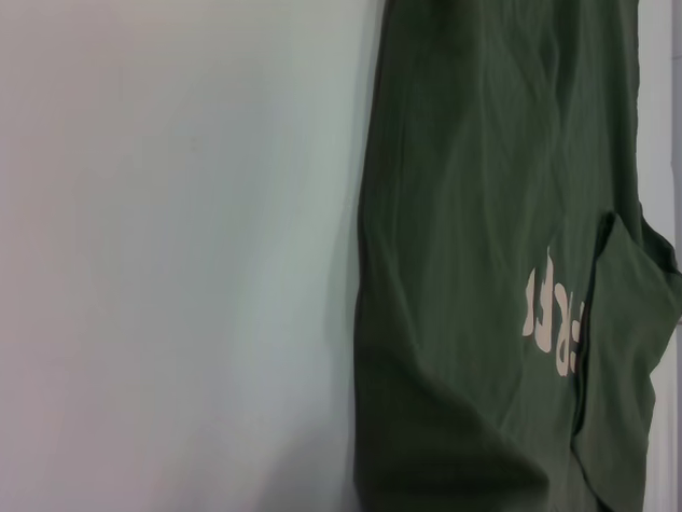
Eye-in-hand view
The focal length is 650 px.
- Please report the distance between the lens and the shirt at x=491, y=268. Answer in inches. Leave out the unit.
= 9.5
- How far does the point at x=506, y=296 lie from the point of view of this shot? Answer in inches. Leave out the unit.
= 9.9
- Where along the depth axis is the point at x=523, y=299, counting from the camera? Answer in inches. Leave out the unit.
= 10.7
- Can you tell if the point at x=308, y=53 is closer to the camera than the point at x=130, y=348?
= no
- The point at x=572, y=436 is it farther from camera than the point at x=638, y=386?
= no
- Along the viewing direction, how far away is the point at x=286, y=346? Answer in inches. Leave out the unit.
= 6.2
